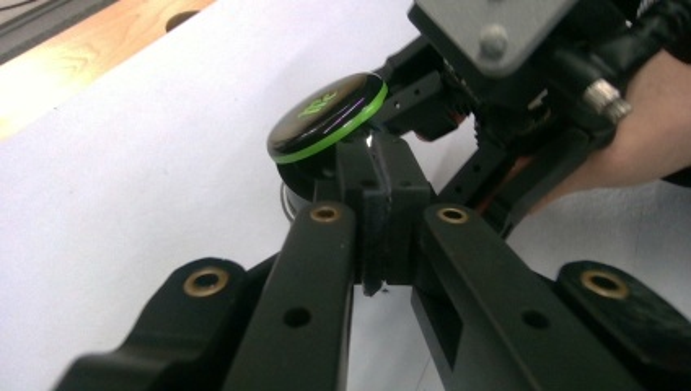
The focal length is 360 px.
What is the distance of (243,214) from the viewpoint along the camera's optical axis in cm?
21.7

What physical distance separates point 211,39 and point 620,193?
0.338m

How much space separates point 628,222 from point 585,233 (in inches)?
1.39

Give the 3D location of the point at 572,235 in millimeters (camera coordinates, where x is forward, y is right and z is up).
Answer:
(229, 148, -26)

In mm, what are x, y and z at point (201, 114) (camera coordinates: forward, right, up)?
(254, -104, 58)

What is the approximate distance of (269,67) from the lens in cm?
28.5

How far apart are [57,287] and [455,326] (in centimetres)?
20.8

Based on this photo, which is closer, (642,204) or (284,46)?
(642,204)

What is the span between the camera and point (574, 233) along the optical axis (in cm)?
23.0

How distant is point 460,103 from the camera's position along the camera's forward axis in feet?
0.480

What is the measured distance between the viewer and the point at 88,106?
0.248 m

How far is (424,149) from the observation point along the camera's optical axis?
25.6 centimetres

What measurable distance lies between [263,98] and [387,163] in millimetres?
199

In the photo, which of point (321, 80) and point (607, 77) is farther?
point (321, 80)

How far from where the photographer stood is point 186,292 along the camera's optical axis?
0.060 metres

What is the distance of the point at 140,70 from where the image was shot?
270 millimetres

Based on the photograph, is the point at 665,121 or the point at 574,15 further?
the point at 665,121

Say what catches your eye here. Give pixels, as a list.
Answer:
- flip lid [328, 116]
